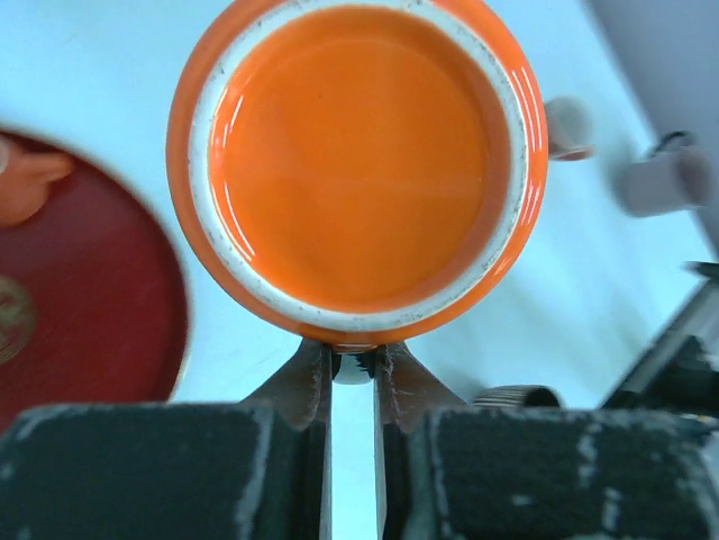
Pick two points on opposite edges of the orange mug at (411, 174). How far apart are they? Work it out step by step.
True size ≈ 8.0 cm
Endpoints: (169, 174), (545, 174)
Apparent size = 545 − 169 = 376 px
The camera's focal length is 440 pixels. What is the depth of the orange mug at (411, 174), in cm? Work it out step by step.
Distance from the camera = focal length × true size ÷ apparent size = 440 × 8.0 ÷ 376 = 9.4 cm
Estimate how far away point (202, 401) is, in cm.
38.0
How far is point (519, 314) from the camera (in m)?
0.536
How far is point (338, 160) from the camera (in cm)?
9.7
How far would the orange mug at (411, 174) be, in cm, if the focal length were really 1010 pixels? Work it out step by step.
Distance from the camera = focal length × true size ÷ apparent size = 1010 × 8.0 ÷ 376 = 21.5 cm
